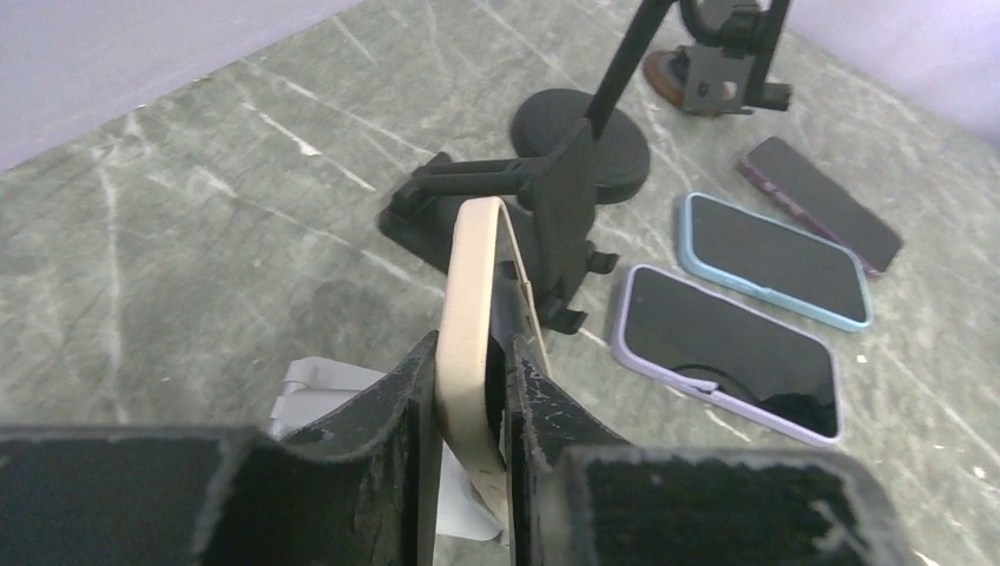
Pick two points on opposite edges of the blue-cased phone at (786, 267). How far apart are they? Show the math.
Real size ≈ 15.6 cm
Opposite edges: (676, 225), (868, 298)
Size in pixels = sqrt((868 - 676)^2 + (298 - 225)^2) = 205 px
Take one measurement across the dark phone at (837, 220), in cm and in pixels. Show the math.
Real size ≈ 14.7 cm
Opposite edges: (751, 149), (890, 263)
Size in pixels = sqrt((890 - 751)^2 + (263 - 149)^2) = 180 px
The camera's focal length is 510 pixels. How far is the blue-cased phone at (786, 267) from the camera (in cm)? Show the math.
Depth = focal length * real size / size in pixels = 510 * 15.6 / 205 = 38.8 cm
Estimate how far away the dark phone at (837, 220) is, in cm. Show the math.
Depth = focal length * real size / size in pixels = 510 * 14.7 / 180 = 41.6 cm
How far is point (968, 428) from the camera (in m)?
0.350
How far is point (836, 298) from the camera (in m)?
0.368
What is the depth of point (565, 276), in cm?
28.1
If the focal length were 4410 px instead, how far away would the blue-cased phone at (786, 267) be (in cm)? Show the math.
Depth = focal length * real size / size in pixels = 4410 * 15.6 / 205 = 335.6 cm
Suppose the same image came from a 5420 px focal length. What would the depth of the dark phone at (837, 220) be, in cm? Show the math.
Depth = focal length * real size / size in pixels = 5420 * 14.7 / 180 = 442.6 cm
